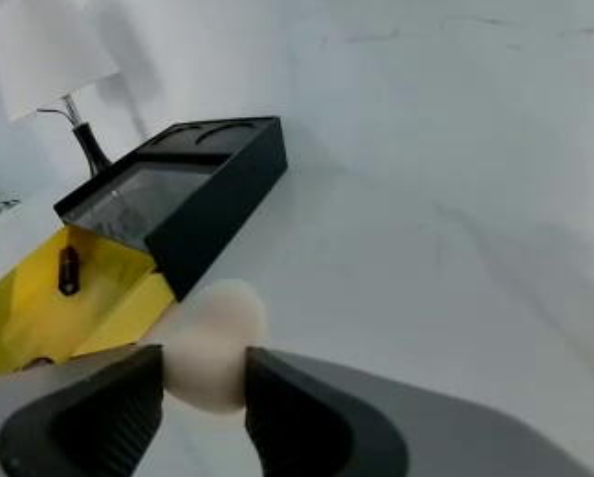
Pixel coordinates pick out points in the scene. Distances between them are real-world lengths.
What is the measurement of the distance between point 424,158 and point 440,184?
1.67 inches

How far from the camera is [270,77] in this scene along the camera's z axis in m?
0.339

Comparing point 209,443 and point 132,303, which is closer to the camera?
point 209,443

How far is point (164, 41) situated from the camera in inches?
13.13

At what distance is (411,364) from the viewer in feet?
0.645

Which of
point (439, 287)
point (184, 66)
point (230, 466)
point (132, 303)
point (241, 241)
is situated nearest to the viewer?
point (230, 466)

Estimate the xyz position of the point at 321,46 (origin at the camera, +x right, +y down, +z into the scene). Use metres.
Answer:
(0.042, -0.226, 0.295)

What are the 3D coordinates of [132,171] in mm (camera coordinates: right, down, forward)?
(-227, -94, 331)

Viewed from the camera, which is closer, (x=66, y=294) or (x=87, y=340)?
(x=87, y=340)

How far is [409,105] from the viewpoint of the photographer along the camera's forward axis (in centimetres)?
31.3

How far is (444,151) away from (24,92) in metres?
0.575

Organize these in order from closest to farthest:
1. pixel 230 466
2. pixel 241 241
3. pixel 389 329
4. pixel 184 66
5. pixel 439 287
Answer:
pixel 230 466
pixel 389 329
pixel 439 287
pixel 241 241
pixel 184 66

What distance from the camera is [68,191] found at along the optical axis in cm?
46.2

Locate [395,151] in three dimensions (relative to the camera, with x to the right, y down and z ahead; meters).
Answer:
(0.131, -0.109, 0.358)

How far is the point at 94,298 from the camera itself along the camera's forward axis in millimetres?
239

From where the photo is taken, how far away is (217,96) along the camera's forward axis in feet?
1.249

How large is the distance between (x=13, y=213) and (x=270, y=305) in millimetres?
682

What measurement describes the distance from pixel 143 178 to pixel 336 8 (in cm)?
31.5

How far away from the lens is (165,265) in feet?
0.692

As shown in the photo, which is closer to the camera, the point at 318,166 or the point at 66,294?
the point at 66,294

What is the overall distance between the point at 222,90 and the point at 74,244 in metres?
0.314

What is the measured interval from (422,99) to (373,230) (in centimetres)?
16.4

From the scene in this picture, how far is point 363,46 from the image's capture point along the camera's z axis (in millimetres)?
283
